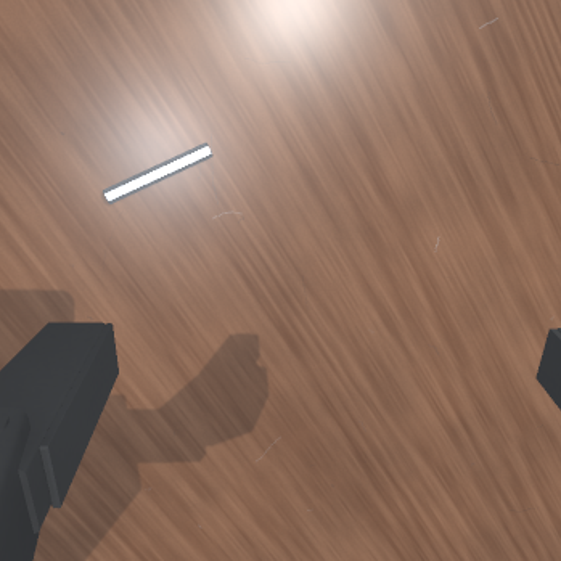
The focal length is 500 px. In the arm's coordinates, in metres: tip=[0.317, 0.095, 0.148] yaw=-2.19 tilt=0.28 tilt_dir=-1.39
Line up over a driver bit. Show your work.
Driver bit: at (158, 172)
Where the gripper would land: (230, 230)
Error right in the picture ≈ -0.026 m
Error up in the picture ≈ 0.022 m
Picture right, in the arm's axes = (cos(yaw), sin(yaw)) = (cos(-2.19), sin(-2.19)) = (-0.580, -0.814)
Picture up, in the arm's axes = (-sin(yaw), cos(yaw)) = (0.814, -0.580)
Move = error right × picture right + error up × picture up = -0.026 × (-0.580, -0.814) + 0.022 × (0.814, -0.580) = (0.033, 0.008) m
Target = tip + move = (0.317, 0.095) + (0.033, 0.008) = (0.350, 0.103) m
Distance to move = √(0.033² + 0.008²) = 0.034 m
Already lined up (within 0.02 m)? 0.034 ≥ 0.02, so no
